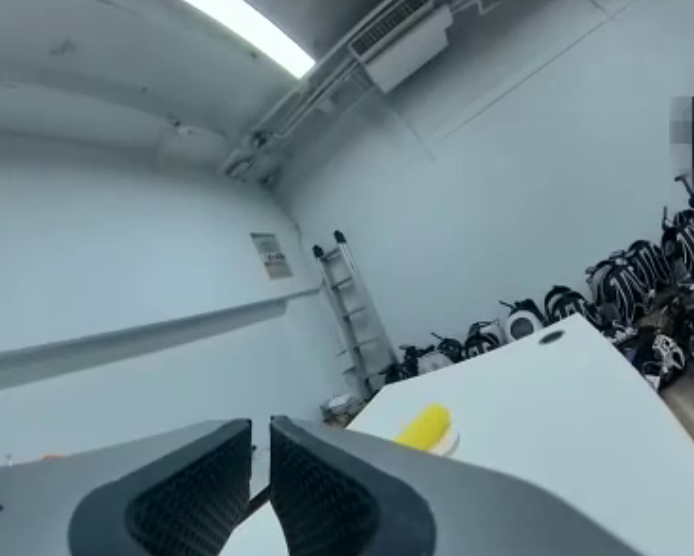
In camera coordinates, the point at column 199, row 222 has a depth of 234 cm.
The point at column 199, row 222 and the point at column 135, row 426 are 179 cm apart.
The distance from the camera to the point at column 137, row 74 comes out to 157 cm.
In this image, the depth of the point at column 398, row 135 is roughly 306 cm.
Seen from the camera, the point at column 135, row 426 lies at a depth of 133 cm.
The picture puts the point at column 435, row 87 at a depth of 284 cm.
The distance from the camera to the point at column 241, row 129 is 284 cm.
